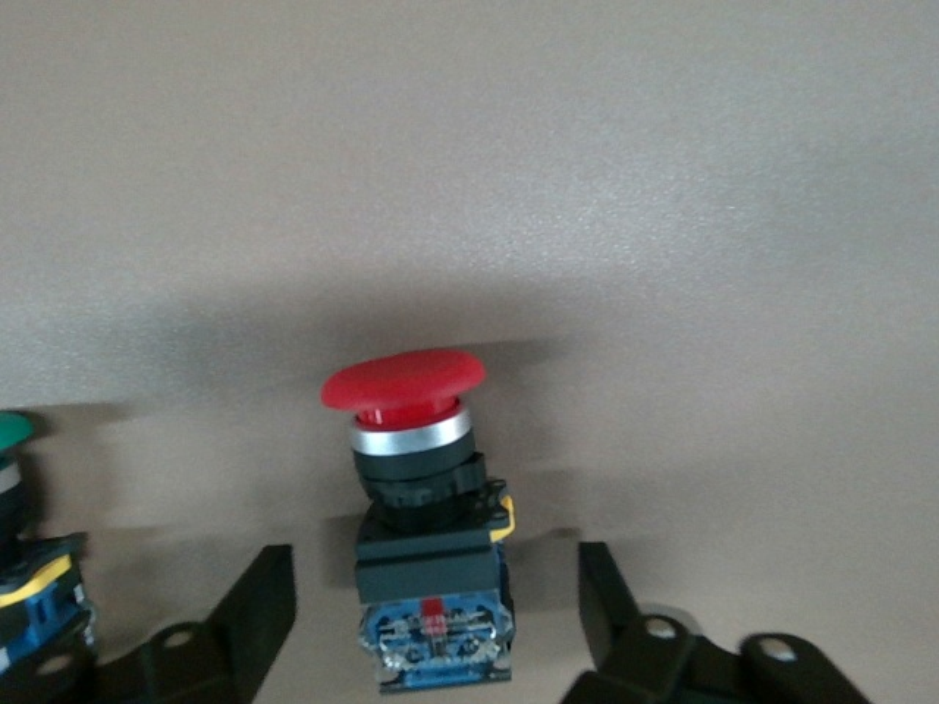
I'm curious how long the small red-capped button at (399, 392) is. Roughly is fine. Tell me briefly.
Around 4 cm, longest side.

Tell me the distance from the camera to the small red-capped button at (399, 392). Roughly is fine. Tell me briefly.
I'd say 13 cm.

